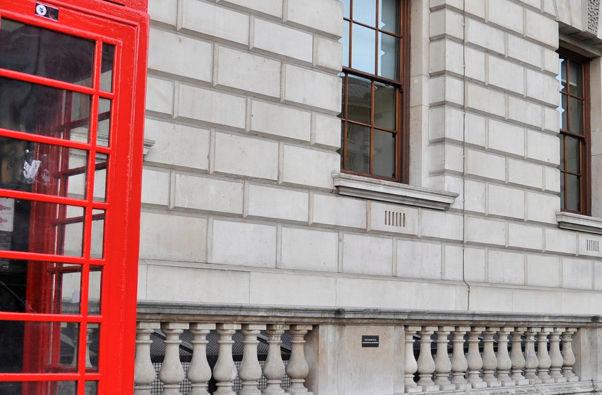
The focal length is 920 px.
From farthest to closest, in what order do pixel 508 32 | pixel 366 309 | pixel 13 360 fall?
1. pixel 508 32
2. pixel 366 309
3. pixel 13 360

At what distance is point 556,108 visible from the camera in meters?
13.8

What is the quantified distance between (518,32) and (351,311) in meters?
6.16

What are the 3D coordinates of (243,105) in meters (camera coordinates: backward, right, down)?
(-9.77, -0.60, -0.96)

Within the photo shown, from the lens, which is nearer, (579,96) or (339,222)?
(339,222)

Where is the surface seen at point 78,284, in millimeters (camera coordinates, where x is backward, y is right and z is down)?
(-3952, -933, 366)

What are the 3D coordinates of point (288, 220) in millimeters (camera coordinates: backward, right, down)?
(-10041, -129, 256)

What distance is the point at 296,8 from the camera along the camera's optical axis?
1043 cm

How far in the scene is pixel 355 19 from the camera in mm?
11861

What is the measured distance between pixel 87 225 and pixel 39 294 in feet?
1.15

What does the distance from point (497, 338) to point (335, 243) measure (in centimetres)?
249

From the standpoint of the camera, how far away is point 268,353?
8612 mm

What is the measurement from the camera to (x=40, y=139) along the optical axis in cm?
383

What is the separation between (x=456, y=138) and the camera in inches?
474

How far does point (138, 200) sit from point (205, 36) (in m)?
5.66

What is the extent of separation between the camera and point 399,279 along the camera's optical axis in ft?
36.3

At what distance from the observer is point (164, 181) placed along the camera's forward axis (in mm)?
8987

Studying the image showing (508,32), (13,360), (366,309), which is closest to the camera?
(13,360)

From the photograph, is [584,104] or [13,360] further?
[584,104]

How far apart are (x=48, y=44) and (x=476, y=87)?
9260 mm

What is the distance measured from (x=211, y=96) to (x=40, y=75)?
563 cm

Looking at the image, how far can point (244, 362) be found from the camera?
8407 mm

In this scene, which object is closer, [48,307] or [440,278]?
[48,307]
